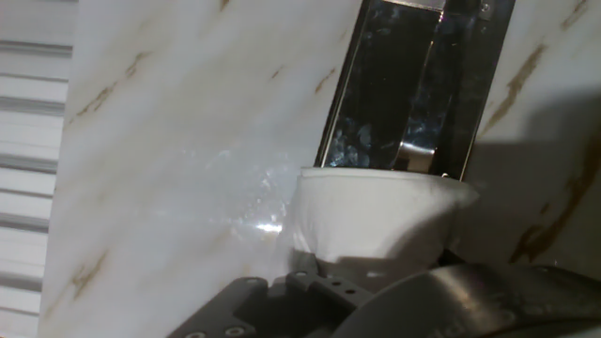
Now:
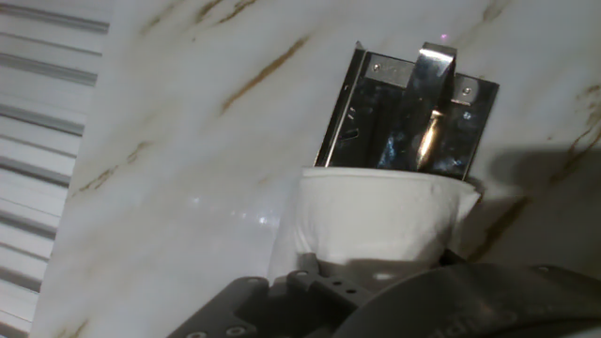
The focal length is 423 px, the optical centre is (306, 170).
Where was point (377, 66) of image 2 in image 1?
out of view
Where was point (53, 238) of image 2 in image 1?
[54, 172]
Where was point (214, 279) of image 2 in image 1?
[241, 182]
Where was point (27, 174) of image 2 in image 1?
[15, 109]
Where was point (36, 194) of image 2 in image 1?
[28, 129]
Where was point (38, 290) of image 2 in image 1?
[46, 231]
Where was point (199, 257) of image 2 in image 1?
[222, 162]
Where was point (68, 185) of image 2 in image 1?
[62, 113]
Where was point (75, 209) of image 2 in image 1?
[75, 137]
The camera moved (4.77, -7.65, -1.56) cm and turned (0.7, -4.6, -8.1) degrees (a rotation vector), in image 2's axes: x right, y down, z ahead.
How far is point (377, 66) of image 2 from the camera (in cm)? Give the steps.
Match in image 1: out of view, so can't triangulate
Estimated depth ≈ 31.5 cm
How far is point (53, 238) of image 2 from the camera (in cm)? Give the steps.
Match in image 1: (54, 172)
Lens distortion: small
Corrected for the turn = (54, 172) rotated by (-0.7, 4.6, 8.1) degrees = (100, 145)
Shift in y = 145 − 238 = -93 px
Pixels from centre = 145 − 170 = -25 px
Depth = (focal length × move down − pixels from centre × move ahead) ÷ shift = (423 × (-7.65) − (-25) × (-1.56)) ÷ (-93) = (-3235.95 − 39) ÷ (-93) = -3274.95 ÷ (-93) = 35.2 cm
